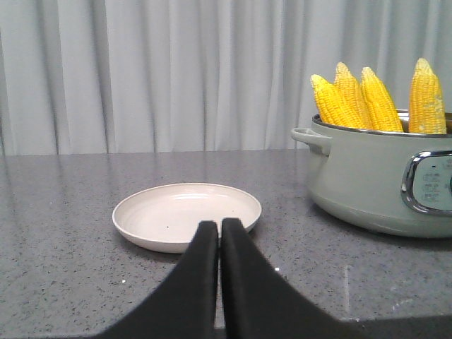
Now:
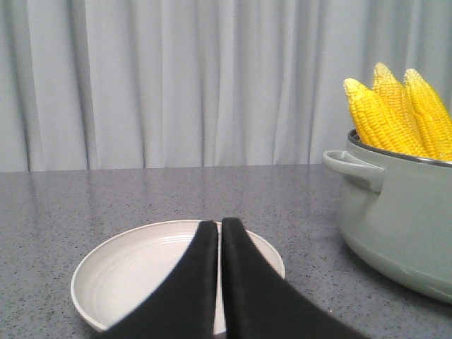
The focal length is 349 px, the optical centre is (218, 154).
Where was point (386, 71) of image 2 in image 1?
[344, 69]
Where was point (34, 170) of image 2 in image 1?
[62, 153]
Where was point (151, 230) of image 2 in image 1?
[165, 189]
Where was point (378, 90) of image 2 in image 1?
[337, 83]
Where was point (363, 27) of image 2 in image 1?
[340, 32]
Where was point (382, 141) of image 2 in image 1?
[335, 120]
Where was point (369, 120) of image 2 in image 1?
[326, 105]
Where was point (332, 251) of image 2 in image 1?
[301, 205]
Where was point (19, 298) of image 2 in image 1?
[73, 231]
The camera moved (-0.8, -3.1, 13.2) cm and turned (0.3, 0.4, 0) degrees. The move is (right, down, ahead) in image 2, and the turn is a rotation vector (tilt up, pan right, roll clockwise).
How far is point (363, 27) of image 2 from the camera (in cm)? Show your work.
Match in image 1: (340, 32)
Lens distortion: small
Corrected for the turn = (340, 32) rotated by (-0.3, -0.4, 0) degrees = (337, 34)
Parallax in x = 337 - 363 = -26 px
Pixels from centre = 337 - 218 = 119 px
Depth = (focal length · move right - pixels from centre · move ahead) / parallax = (349 · (-0.8) - 119 · 13.2) / (-26) = (-279.2 - 1570.8) / (-26) = -1850 / (-26) = 71.2 cm
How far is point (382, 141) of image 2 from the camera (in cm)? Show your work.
Match in image 1: (335, 120)
Lens distortion: small
Corrected for the turn = (335, 120) rotated by (-0.3, -0.4, 0) degrees = (332, 122)
Parallax in x = 332 - 382 = -50 px
Pixels from centre = 332 - 218 = 114 px
Depth = (focal length · move right - pixels from centre · move ahead) / parallax = (349 · (-0.8) - 114 · 13.2) / (-50) = (-279.2 - 1504.8) / (-50) = -1784 / (-50) = 35.7 cm
